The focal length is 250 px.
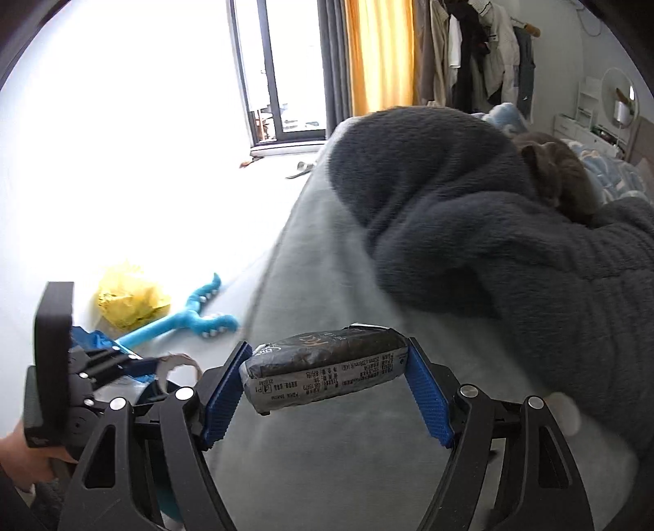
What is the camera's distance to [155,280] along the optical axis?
76.9 cm

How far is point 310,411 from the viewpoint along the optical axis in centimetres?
16.8

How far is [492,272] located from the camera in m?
0.15

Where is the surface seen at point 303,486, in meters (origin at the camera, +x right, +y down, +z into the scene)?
(-0.016, 0.142, 0.125)

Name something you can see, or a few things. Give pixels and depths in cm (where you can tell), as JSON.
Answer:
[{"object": "black foil packet", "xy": [327, 367], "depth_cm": 9.0}, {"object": "grey cat", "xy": [560, 175]}, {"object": "ring", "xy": [177, 365]}, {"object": "pale grey bed cover", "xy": [348, 469], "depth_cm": 13.2}]

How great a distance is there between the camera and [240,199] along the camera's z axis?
1.39 metres

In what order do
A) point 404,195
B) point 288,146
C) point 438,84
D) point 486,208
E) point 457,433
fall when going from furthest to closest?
point 288,146
point 438,84
point 404,195
point 486,208
point 457,433

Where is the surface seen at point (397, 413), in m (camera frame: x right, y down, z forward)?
(0.052, 0.102, 0.160)

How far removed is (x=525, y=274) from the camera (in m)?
0.14

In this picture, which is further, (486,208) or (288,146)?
(288,146)

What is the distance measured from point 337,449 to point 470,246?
0.17 meters

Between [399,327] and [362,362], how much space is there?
133mm

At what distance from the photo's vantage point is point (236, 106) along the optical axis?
1606mm

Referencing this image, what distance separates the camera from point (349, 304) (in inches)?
9.38

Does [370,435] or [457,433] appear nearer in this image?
[457,433]

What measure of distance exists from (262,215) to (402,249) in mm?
1145

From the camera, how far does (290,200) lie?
4.274 feet

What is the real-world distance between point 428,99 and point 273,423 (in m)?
1.69
